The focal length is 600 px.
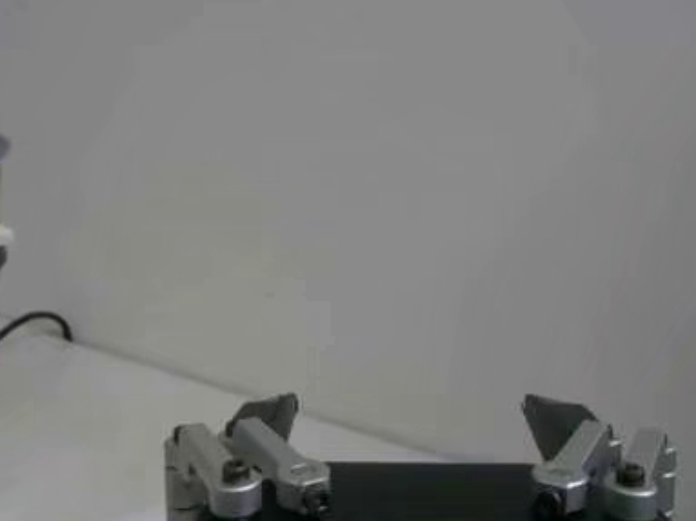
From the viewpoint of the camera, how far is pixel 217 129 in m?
0.548

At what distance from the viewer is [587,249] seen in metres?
0.452

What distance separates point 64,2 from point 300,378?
1.384 feet

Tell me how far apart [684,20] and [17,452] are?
1.836 ft

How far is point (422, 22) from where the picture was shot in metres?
0.468

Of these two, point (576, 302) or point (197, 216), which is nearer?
point (576, 302)

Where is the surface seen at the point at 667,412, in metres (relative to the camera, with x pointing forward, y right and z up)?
(0.454, 0.254, -0.121)

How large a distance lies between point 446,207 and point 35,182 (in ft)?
1.371

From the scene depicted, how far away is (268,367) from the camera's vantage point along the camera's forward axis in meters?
0.555

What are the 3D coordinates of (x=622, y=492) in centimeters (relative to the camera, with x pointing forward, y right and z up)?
(14.2, 6.8, -5.7)

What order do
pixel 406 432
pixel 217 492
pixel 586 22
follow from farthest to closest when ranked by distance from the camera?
pixel 406 432, pixel 586 22, pixel 217 492

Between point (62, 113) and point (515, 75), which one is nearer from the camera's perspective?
point (515, 75)

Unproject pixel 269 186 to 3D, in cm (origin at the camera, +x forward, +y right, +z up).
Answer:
(53.3, -6.9, 6.6)

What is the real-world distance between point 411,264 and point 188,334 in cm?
23.0

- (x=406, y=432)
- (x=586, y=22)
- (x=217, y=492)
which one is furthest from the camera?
(x=406, y=432)

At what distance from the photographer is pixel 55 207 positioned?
1.992 feet

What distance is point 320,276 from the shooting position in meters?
0.526

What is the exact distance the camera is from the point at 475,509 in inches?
5.66

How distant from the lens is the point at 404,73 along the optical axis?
478 millimetres

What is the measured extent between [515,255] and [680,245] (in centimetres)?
12.2

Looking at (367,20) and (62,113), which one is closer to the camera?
(367,20)

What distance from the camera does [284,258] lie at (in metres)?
0.534

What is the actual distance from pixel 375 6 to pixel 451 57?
7.8 cm
